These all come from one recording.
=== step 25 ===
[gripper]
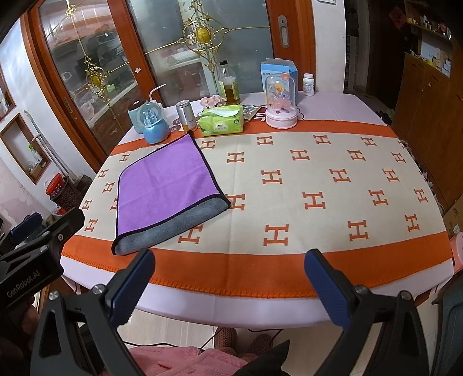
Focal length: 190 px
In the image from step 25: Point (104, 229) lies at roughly 41.6 centimetres from the camera.
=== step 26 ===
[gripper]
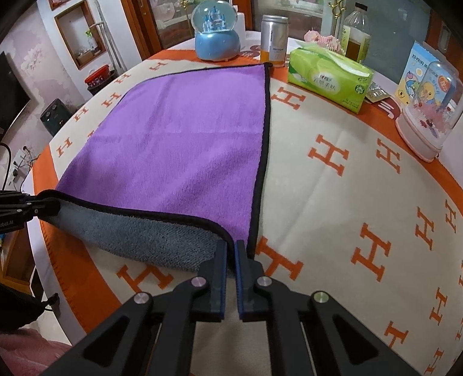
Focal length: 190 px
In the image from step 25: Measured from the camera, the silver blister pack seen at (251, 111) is 65.6 centimetres away.
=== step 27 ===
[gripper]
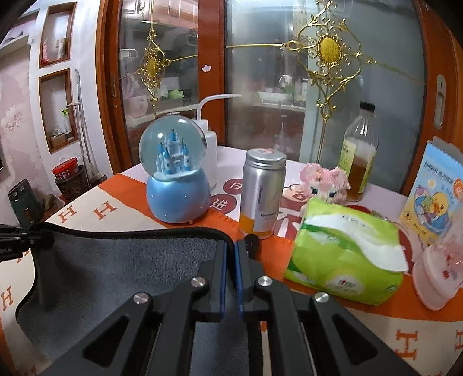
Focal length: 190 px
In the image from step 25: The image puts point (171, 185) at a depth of 46.7 centimetres.
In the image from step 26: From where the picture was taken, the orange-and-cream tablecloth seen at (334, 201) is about 16.6 centimetres away.
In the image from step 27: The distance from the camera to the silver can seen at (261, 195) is 21.7 centimetres.
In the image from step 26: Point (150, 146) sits 21.6 centimetres from the camera.
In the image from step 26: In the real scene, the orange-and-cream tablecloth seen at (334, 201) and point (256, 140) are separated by 10.7 centimetres, point to point.
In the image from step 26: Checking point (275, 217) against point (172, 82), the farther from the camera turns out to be point (172, 82).
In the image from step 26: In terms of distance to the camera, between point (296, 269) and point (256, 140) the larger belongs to point (256, 140).
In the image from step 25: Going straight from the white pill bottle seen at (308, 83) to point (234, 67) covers 35.6 centimetres.
